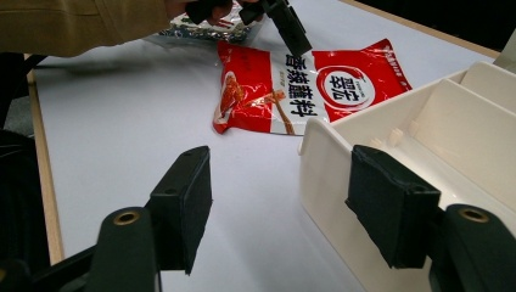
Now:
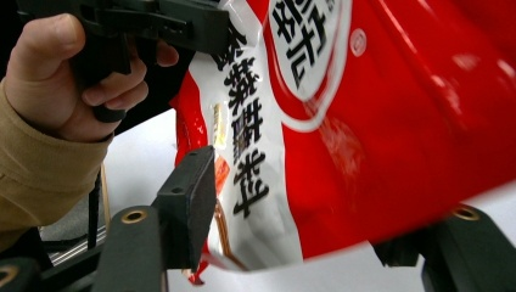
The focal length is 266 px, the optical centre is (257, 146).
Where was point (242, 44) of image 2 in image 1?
moved
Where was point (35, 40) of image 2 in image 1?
out of view
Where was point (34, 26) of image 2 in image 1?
out of view
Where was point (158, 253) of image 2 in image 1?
on the gripper
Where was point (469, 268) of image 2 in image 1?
on the gripper
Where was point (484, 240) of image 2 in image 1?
on the gripper
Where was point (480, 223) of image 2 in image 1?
on the gripper
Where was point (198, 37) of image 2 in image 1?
moved
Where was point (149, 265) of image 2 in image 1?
on the gripper
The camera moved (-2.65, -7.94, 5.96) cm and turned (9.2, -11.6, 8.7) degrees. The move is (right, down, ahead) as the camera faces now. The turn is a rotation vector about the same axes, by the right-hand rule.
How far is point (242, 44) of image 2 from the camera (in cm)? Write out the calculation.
Match in image 1: it moved, so can't triangulate
Depth by eye ≈ 14.1 cm
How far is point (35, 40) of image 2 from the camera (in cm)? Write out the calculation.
Match in image 1: out of view, so can't triangulate
Depth by eye ≈ 14.9 cm
